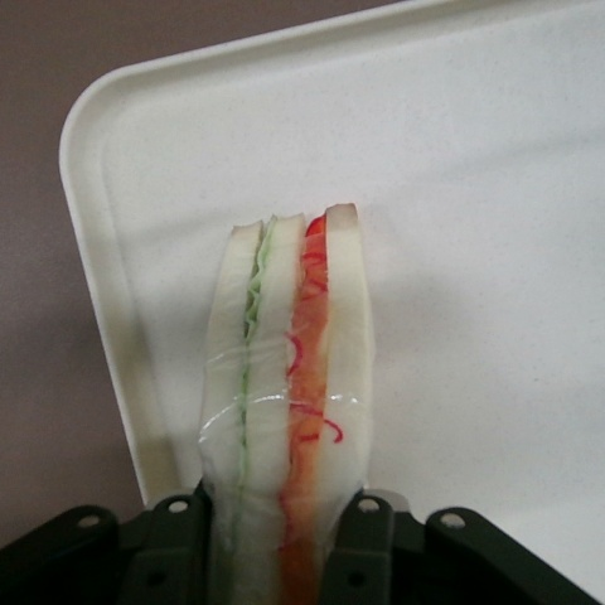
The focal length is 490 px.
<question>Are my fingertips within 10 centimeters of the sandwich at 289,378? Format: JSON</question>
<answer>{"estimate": true}</answer>
